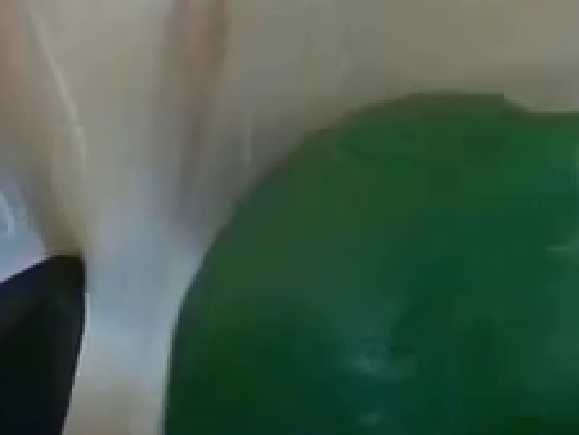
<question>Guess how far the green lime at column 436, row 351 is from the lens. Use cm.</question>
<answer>7.6</answer>
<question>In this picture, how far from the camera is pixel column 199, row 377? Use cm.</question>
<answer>8.7</answer>
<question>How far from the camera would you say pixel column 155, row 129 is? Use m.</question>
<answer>0.086</answer>
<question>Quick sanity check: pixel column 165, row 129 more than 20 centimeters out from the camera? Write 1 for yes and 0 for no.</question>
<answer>0</answer>
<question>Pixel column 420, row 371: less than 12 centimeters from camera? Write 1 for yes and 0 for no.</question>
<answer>1</answer>
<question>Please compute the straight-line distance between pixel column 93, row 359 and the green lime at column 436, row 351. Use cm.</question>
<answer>5.6</answer>
